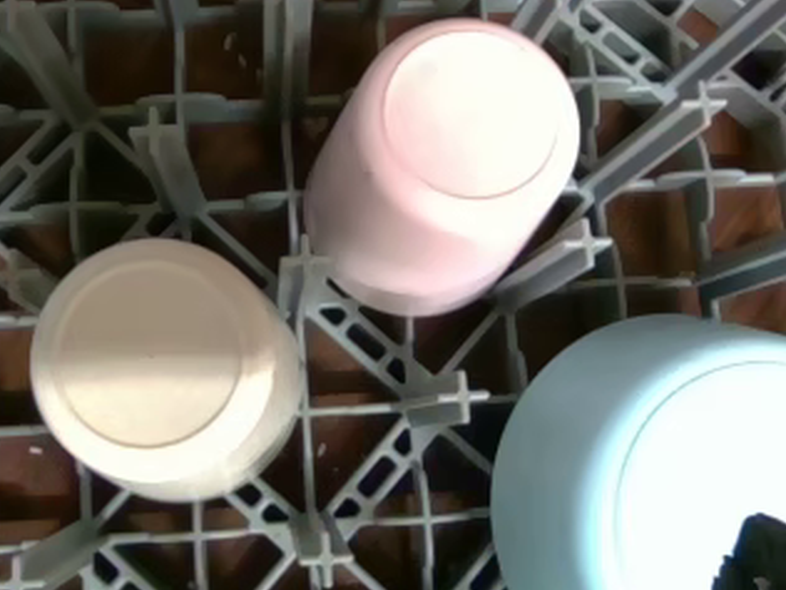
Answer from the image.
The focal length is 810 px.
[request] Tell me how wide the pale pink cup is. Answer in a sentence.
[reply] It measures about 5.7 centimetres.
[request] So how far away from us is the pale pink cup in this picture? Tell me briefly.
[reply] Depth: 20.1 centimetres.
